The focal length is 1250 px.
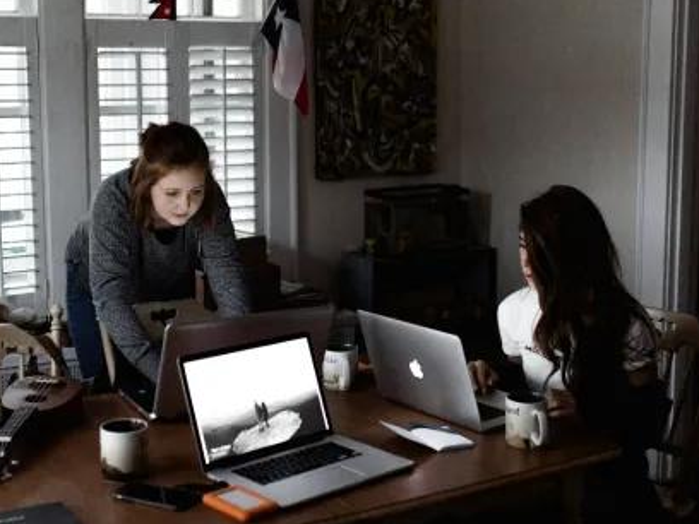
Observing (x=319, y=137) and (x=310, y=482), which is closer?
(x=310, y=482)

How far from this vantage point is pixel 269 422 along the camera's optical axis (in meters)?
2.71

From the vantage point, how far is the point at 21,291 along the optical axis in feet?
14.9

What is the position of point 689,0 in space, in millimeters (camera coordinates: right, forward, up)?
(1177, 4368, 904)

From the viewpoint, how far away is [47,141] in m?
4.51

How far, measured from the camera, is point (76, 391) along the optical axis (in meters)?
2.99

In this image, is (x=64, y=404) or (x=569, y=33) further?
(x=569, y=33)

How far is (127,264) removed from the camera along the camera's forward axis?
3353 millimetres

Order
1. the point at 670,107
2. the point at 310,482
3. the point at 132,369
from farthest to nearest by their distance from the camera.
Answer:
the point at 670,107, the point at 132,369, the point at 310,482

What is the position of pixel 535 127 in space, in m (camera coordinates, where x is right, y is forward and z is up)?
(0.75, 5.09, 0.54)

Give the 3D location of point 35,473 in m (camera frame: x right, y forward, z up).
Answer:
(-0.65, 2.58, -0.44)

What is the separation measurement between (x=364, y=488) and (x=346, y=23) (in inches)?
113

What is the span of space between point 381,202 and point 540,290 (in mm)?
2224

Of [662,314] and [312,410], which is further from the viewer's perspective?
[662,314]

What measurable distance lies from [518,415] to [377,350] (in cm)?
47

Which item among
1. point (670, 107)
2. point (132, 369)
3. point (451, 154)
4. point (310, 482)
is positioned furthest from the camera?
point (451, 154)

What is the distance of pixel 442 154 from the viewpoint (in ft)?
17.8

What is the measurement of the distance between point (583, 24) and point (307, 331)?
7.89 feet

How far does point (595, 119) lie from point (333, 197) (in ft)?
3.62

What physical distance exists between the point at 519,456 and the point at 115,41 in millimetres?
2575

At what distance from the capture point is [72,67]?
4.52 metres

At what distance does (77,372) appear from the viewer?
4.34m

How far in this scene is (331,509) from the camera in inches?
94.6
